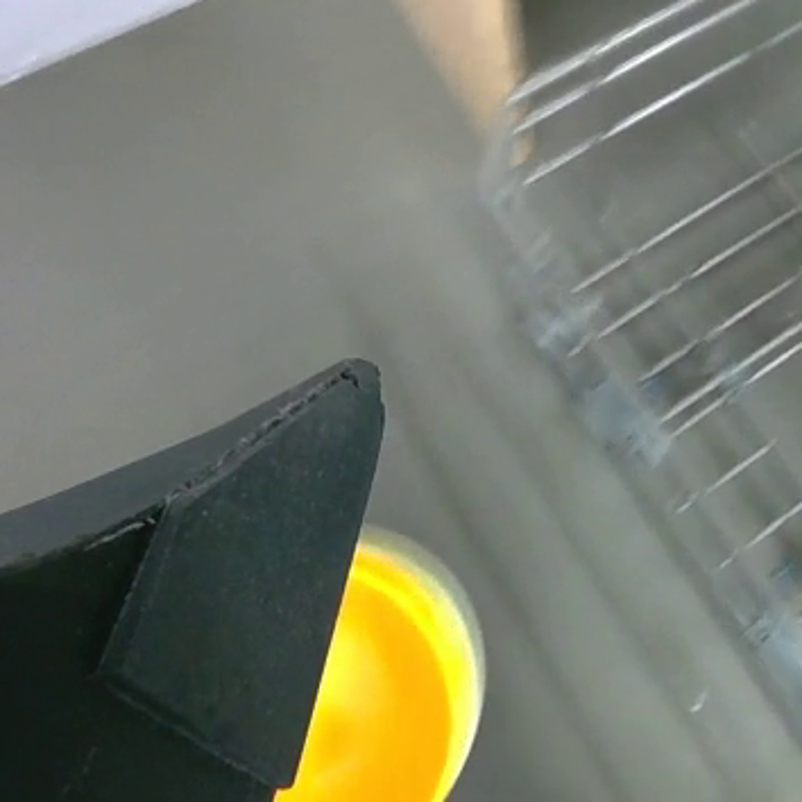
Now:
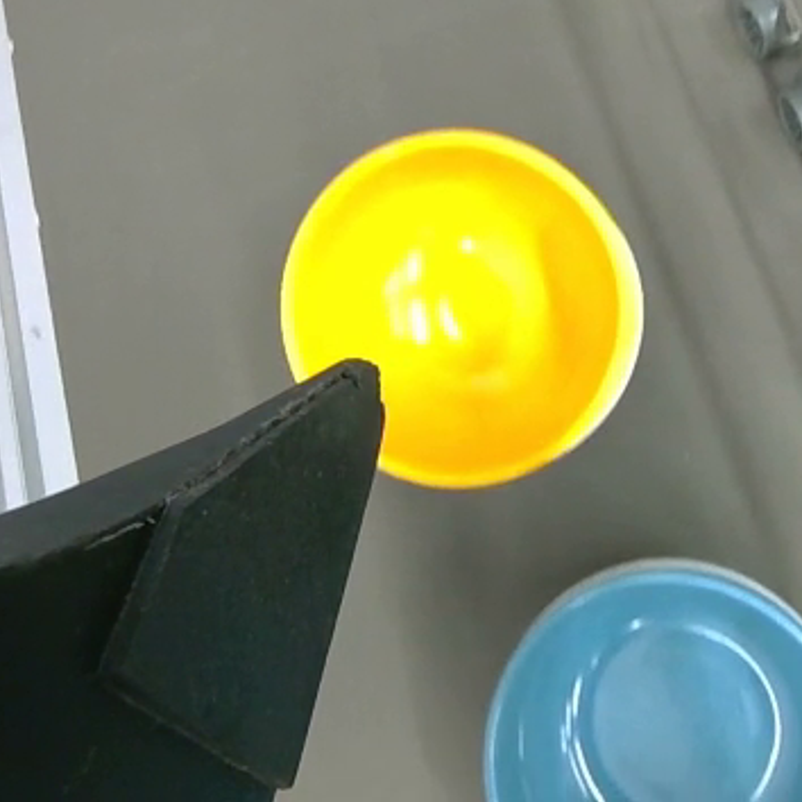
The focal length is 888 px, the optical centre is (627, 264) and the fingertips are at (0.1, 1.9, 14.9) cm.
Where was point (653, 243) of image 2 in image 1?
[474, 547]
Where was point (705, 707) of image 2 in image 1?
out of view
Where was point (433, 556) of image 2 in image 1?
out of view
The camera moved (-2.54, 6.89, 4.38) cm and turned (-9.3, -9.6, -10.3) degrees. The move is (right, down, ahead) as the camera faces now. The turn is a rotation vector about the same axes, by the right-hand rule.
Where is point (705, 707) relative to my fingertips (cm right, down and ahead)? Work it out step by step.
In image 1: out of view, so can't triangulate
Depth ≈ 29.9 cm
Right of the camera ≈ 2.6 cm
Down from the camera ≈ 15.1 cm
Offset = (right, down, depth) − fingertips = (2.6, 15.1, 29.9) − (0.1, 1.9, 14.9) = (2.5, 13.2, 15.0) cm
Between the fingers? no
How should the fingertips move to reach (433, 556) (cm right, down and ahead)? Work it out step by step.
In image 1: out of view, so can't triangulate
Depth ≈ 35.6 cm
Right of the camera = (x − centre x) × depth ÷ focal length = (433 − 627) × 35.6 ÷ 888 = -7.8 cm
Down from the camera = (y − centre y) × depth ÷ focal length = (556 − 264) × 35.6 ÷ 888 = 11.7 cm
Offset = (right, down, depth) − fingertips = (-7.8, 11.7, 35.6) − (0.1, 1.9, 14.9) = (-7.9, 9.8, 20.7) cm
Between the fingers? no
